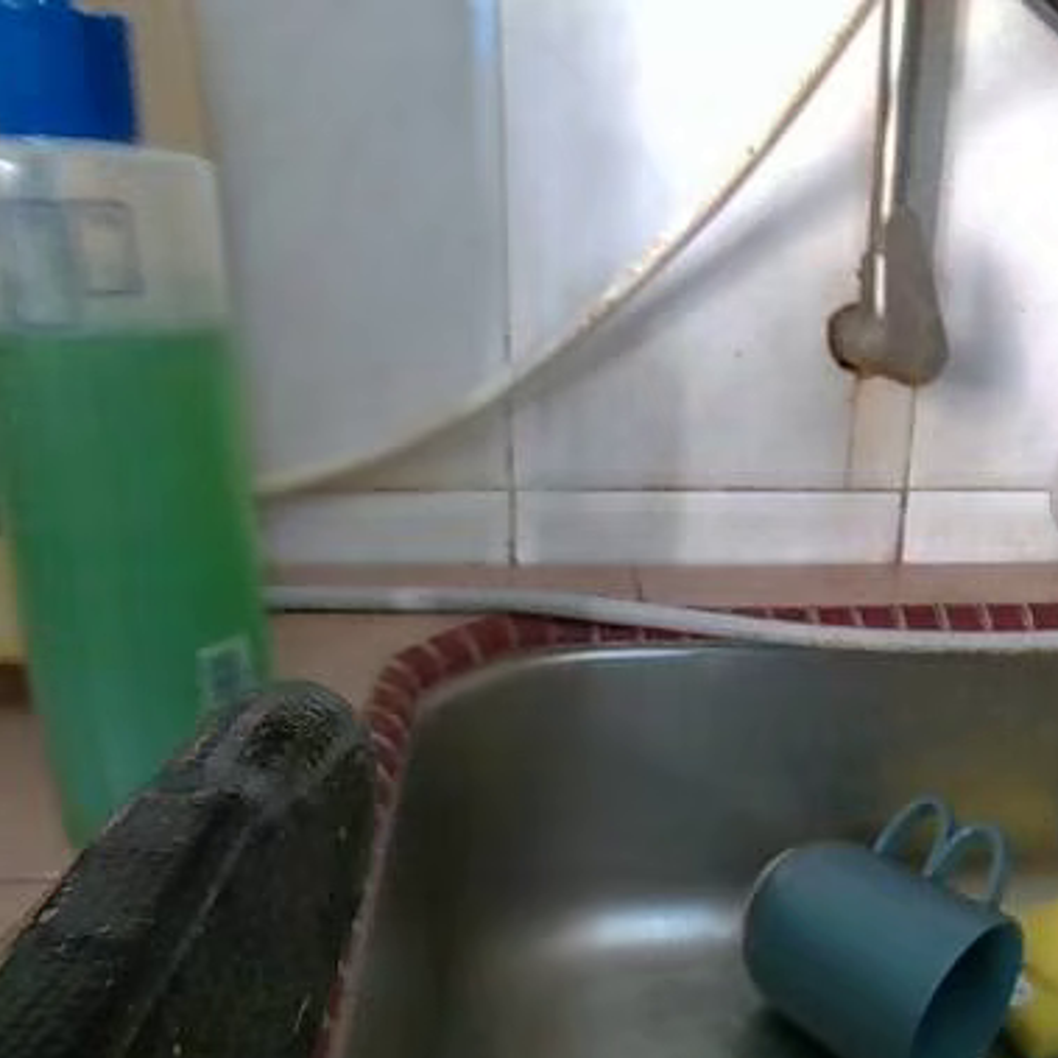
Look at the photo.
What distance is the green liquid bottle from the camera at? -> around 23.9 cm
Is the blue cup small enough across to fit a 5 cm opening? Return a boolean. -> false
